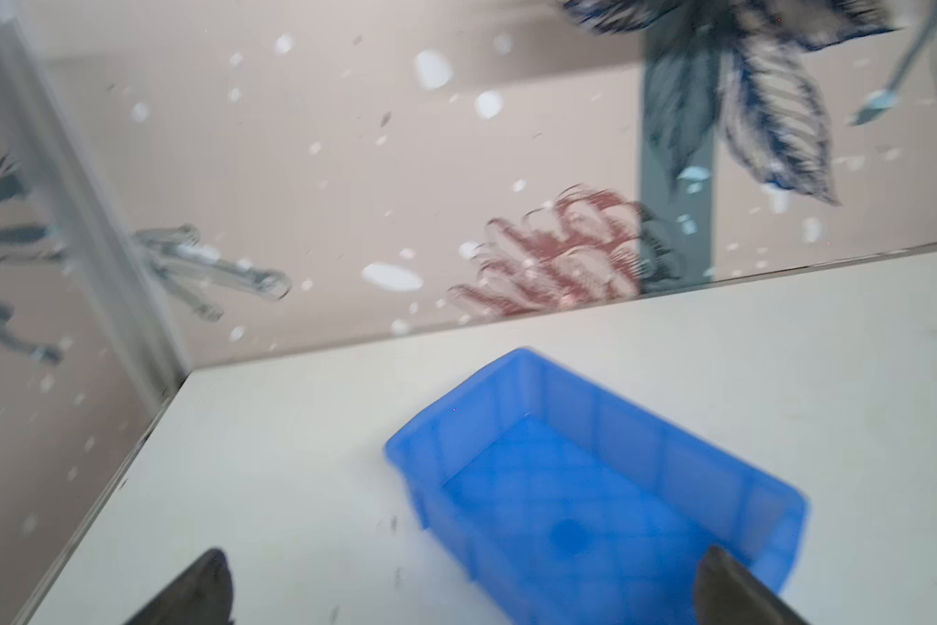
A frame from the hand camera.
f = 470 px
The blue bin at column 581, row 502 lies to the gripper's right.
